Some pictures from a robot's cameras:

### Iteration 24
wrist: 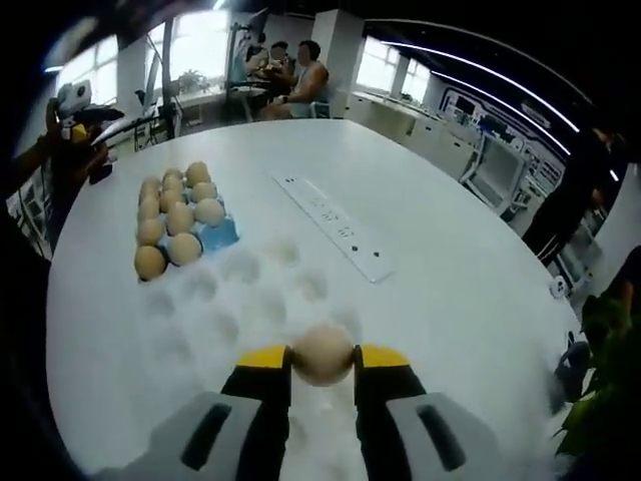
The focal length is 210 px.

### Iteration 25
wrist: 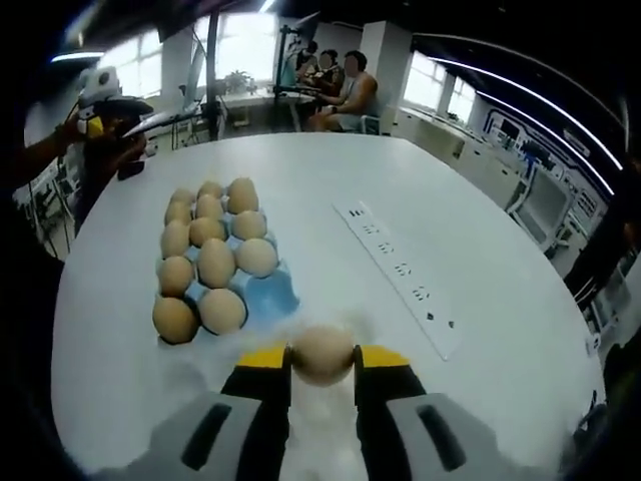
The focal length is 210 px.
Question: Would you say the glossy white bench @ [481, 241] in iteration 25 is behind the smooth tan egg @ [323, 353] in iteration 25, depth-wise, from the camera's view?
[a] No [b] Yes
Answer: [b]

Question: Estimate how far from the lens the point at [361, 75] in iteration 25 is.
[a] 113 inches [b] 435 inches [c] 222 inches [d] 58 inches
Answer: [d]

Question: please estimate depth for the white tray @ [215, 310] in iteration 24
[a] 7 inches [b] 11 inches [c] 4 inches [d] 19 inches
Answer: [a]

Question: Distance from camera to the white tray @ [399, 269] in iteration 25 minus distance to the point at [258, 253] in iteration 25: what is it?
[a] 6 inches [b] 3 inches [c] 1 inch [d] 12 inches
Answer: [b]

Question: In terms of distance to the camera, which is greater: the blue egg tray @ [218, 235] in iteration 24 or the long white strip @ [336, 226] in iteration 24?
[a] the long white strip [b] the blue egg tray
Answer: [a]

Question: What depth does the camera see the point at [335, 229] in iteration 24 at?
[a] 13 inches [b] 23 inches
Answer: [a]

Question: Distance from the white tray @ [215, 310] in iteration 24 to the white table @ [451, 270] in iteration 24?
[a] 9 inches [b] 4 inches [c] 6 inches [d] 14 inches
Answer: [d]

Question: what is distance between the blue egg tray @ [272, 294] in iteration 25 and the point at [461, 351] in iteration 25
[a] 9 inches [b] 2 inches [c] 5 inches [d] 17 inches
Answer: [a]

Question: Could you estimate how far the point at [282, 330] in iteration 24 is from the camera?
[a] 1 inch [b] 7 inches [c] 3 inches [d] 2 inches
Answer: [b]

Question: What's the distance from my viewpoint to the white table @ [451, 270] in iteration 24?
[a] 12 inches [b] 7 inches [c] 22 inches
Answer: [a]

